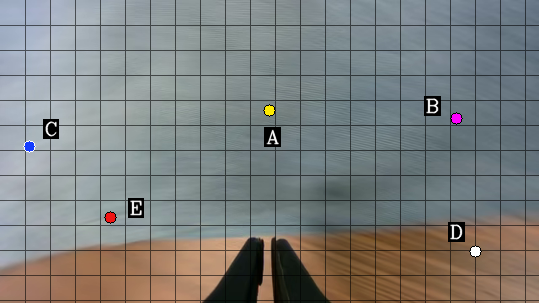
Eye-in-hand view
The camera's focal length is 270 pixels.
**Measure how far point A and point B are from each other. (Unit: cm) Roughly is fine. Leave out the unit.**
6

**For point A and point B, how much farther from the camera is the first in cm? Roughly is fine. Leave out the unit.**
3

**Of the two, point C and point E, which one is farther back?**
point C

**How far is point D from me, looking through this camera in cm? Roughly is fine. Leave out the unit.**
9

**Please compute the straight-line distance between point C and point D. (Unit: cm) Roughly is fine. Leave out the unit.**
27

